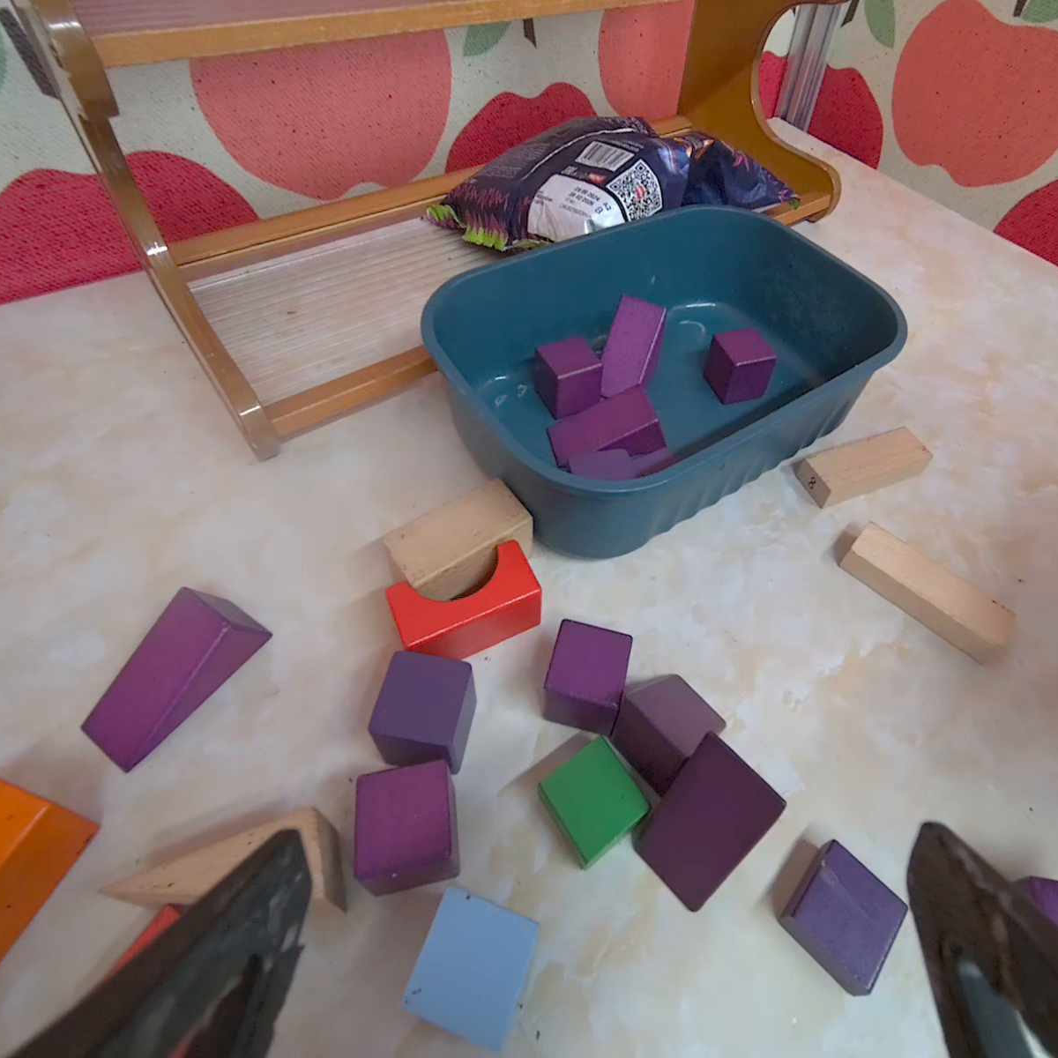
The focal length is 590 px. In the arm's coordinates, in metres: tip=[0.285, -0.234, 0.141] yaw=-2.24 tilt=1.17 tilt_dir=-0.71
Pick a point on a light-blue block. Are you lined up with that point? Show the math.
Light-blue block: at (469, 964)
Where the gripper would land if lowered vertically: (565, 954)
Gap right in the image ≈ -0.028 m
Gap up in the image ≈ -0.005 m
Image right, in the arm's axes = (cos(yaw), sin(yaw)) = (cos(-2.24), sin(-2.24)) = (-0.620, -0.784)
Image up, in the arm's axes = (-sin(yaw), cos(yaw)) = (0.784, -0.620)
Move = gap right × image right + gap up × image up = -0.028 × (-0.620, -0.784) + (-0.005) × (0.784, -0.620) = (0.013, 0.025) m
New position = tip + move = (0.285, -0.234) + (0.013, 0.025) = (0.298, -0.209) m
Distance to move = √(0.013² + 0.025²) = 0.028 m
Lined up (within 0.02 m)? 0.028 ≥ 0.02, so no
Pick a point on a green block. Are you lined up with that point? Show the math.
Green block: at (595, 808)
Where the gripper would land if lowered vertically: (565, 954)
Gap right in the image ≈ 0.009 m
Gap up in the image ≈ 0.038 m
Image right, in the arm's axes = (cos(yaw), sin(yaw)) = (cos(-2.24), sin(-2.24)) = (-0.620, -0.784)
Image up, in the arm's axes = (-sin(yaw), cos(yaw)) = (0.784, -0.620)
Move = gap right × image right + gap up × image up = 0.009 × (-0.620, -0.784) + 0.038 × (0.784, -0.620) = (0.024, -0.031) m
New position = tip + move = (0.285, -0.234) + (0.024, -0.031) = (0.309, -0.265) m
Distance to move = √(0.024² + (-0.031)²) = 0.039 m
Lined up (within 0.02 m)? 0.039 ≥ 0.02, so no
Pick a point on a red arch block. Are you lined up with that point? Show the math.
Red arch block: at (465, 608)
Where the gripper would land if lowered vertically: (565, 954)
Gap right in the image ≈ -0.044 m
Gap up in the image ≈ 0.104 m
Image right, in the arm's axes = (cos(yaw), sin(yaw)) = (cos(-2.24), sin(-2.24)) = (-0.620, -0.784)
Image up, in the arm's axes = (-sin(yaw), cos(yaw)) = (0.784, -0.620)
Move = gap right × image right + gap up × image up = -0.044 × (-0.620, -0.784) + 0.104 × (0.784, -0.620) = (0.109, -0.030) m
New position = tip + move = (0.285, -0.234) + (0.109, -0.030) = (0.394, -0.264) m
Distance to move = √(0.109² + (-0.030)²) = 0.113 m
Lined up (within 0.02 m)? 0.113 ≥ 0.02, so no
